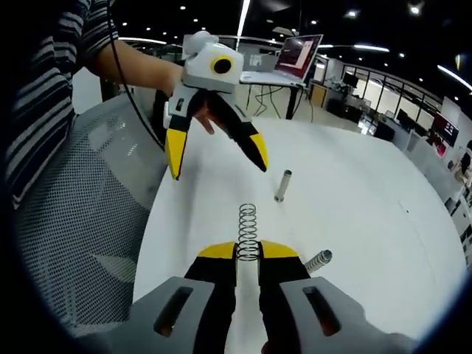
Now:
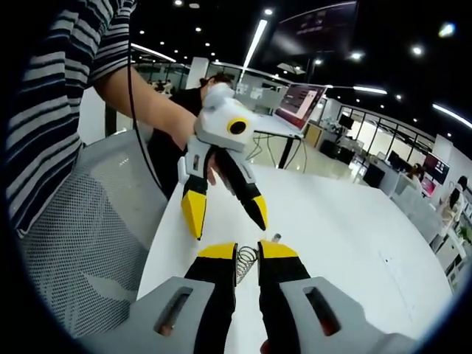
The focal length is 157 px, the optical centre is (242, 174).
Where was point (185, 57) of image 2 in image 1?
[175, 37]
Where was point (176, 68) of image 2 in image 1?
[169, 50]
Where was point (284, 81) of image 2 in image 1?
[281, 44]
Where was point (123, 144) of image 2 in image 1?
[117, 107]
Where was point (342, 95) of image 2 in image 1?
[343, 54]
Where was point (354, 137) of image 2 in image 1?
[360, 96]
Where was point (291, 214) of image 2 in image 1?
[302, 159]
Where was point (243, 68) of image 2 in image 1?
[237, 37]
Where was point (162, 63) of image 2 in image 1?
[153, 47]
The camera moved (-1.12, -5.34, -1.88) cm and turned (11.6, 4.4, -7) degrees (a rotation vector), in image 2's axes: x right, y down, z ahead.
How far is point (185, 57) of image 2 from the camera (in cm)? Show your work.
Match in image 1: (175, 37)
Lens distortion: too large to triangulate
Estimated depth ≈ 456.6 cm
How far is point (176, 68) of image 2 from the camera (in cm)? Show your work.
Match in image 1: (169, 50)
Lens distortion: too large to triangulate
Estimated depth ≈ 466.5 cm
